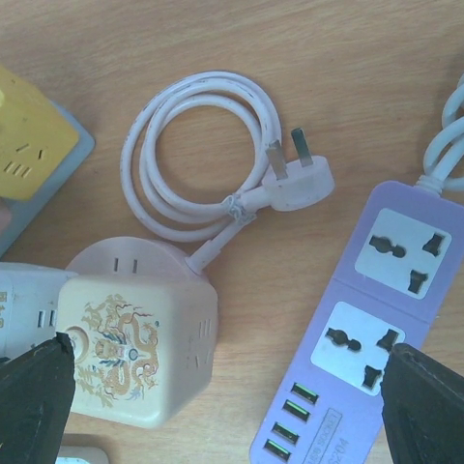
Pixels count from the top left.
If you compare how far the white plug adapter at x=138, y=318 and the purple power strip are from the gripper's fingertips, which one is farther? purple power strip
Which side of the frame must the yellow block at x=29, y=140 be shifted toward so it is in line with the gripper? right
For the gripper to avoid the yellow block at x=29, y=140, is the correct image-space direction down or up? down
